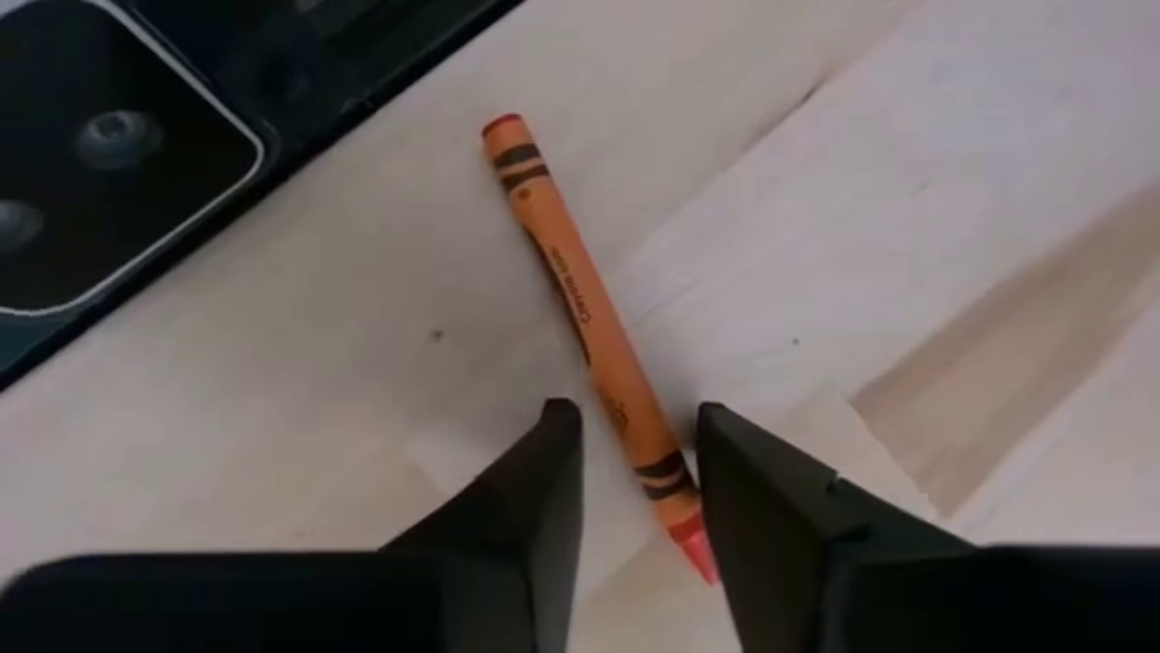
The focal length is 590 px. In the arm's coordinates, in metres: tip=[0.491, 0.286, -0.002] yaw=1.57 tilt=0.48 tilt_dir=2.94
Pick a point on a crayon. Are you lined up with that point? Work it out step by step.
Crayon: at (626, 392)
Spot straight below the gripper: (648, 425)
Gap right in the picture ≈ -0.005 m
Gap up in the picture ≈ 0.006 m
Picture right, in the arm's axes = (cos(yaw), sin(yaw)) = (cos(1.57), sin(1.57)) = (0.001, 1.000)
Picture up, in the arm's axes = (-sin(yaw), cos(yaw)) = (-1.000, 0.001)
Move = gap right * picture right + gap up * picture up = -0.005 * (0.001, 1.000) + 0.006 * (-1.000, 0.001) = (-0.006, -0.005) m
Target = tip + move = (0.491, 0.286) + (-0.006, -0.005) = (0.485, 0.281) m
Distance to move = sqrt((-0.006)^2 + (-0.005)^2) = 0.008 m
Lined up (within 0.02 m)? 0.008 < 0.02, so yes
